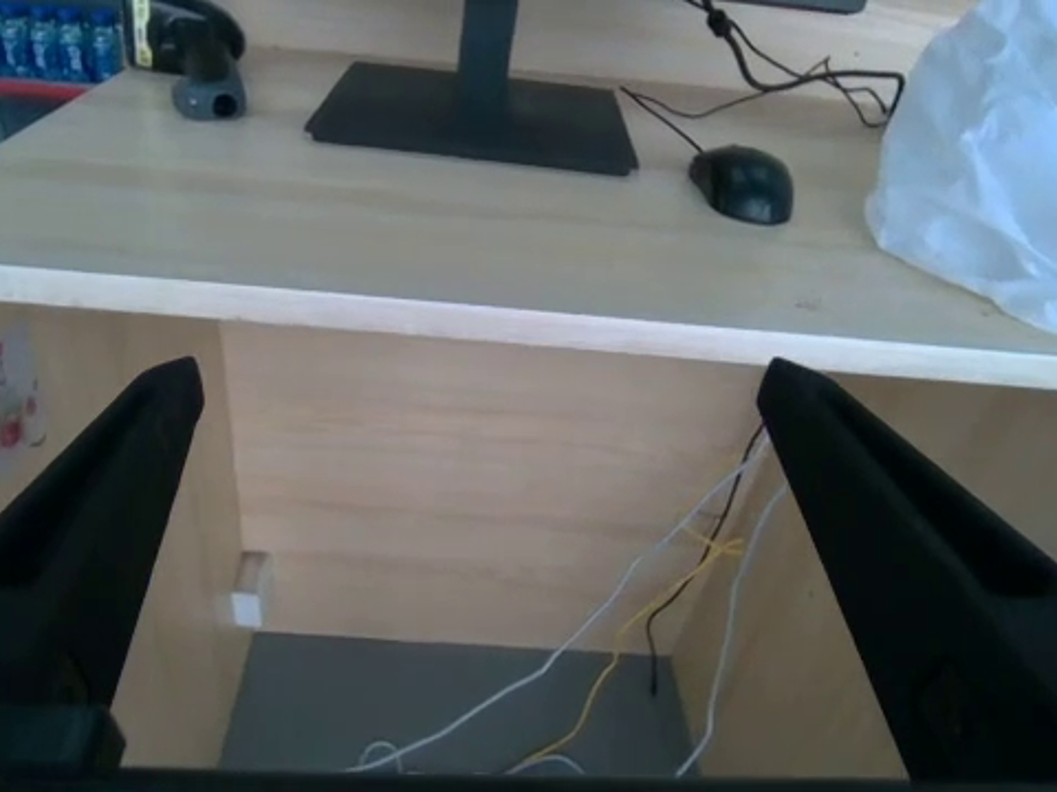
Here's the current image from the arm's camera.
Query: Which side is the white plastic shopping bag seen at (1003, 201) on compared to the mouse in the image, right or left?
Result: right
Query: Does the mouse measure wider than 3.9 in? (yes/no)
Result: no
